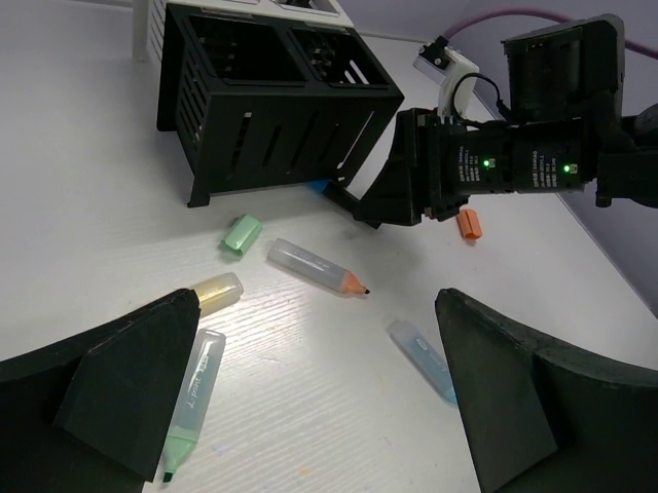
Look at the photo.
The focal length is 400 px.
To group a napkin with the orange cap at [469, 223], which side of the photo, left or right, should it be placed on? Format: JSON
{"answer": "right"}
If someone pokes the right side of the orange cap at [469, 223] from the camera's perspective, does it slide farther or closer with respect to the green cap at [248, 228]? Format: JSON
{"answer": "closer"}
